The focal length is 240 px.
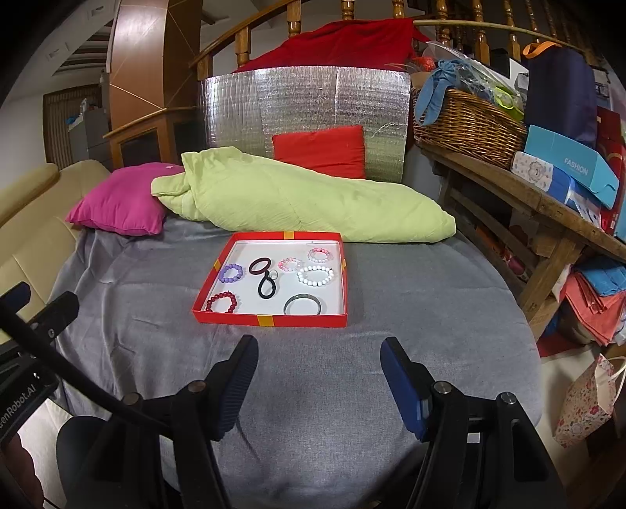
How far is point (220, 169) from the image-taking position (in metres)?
0.59

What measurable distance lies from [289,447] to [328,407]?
0.244 ft

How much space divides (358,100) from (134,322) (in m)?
1.14

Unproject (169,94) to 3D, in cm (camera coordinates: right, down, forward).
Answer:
(-66.1, -81.3, 68.6)

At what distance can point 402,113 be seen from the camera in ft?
2.77

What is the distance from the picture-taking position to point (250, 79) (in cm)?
79.2

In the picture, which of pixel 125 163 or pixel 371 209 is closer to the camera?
pixel 371 209

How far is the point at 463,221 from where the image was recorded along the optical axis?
40.45 inches

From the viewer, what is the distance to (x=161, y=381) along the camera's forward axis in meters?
0.29

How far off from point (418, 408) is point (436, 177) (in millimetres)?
1272

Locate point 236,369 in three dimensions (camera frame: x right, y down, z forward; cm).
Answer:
(-3.3, 3.8, 9.0)

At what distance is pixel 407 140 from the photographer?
0.96 meters

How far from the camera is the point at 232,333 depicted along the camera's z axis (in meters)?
0.37

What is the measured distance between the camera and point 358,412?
0.27 meters

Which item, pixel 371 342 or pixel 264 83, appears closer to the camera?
pixel 371 342

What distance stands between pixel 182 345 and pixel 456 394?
0.40 meters

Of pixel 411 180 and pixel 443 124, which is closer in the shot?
pixel 443 124

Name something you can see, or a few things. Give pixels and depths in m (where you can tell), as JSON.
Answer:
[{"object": "grey metal bangle", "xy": [302, 305]}, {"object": "white floor", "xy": [551, 385]}, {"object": "grey cloth cover", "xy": [411, 313], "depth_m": 0.407}, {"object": "dark red bead bracelet", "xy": [221, 302]}, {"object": "pale green folded quilt", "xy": [305, 200], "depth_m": 0.566}, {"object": "black looped hair tie", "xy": [267, 287]}]
